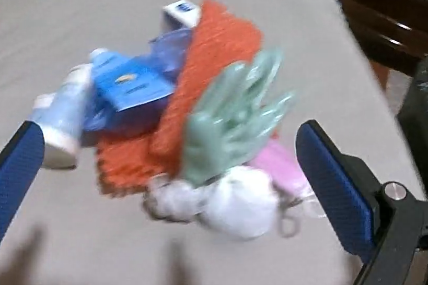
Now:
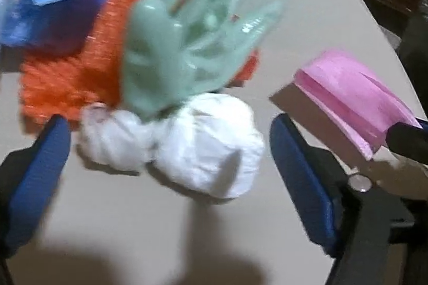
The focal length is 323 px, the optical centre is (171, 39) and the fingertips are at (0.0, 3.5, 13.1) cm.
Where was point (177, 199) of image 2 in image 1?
[217, 239]
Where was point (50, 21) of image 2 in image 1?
[124, 114]
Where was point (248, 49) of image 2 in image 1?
[269, 131]
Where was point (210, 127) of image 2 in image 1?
[241, 190]
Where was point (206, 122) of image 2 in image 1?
[238, 187]
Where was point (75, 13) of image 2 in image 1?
[142, 108]
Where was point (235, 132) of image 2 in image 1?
[257, 194]
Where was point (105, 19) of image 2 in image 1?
[168, 119]
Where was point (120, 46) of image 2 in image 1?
[179, 137]
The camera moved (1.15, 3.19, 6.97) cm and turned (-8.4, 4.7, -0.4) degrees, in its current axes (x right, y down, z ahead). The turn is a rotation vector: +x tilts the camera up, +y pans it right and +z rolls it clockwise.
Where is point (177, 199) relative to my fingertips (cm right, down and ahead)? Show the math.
In image 1: (217, 239)
Lens distortion: too large to triangulate
Depth by eye ~ 15.2 cm
Right of the camera ~ 0.3 cm
Down from the camera ~ 8.3 cm
Offset = (right, down, depth) - fingertips = (0.3, 8.3, 15.2) - (0.0, 3.5, 13.1) = (0.3, 4.8, 2.1) cm
Between the fingers? no
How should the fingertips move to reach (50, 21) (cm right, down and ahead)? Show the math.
In image 1: (124, 114)
Lens distortion: too large to triangulate
Depth by eye ~ 17.8 cm
Right of the camera ~ -7.0 cm
Down from the camera ~ -1.0 cm
Offset = (right, down, depth) - fingertips = (-7.0, -1.0, 17.8) - (0.0, 3.5, 13.1) = (-7.0, -4.5, 4.7) cm
Between the fingers? no
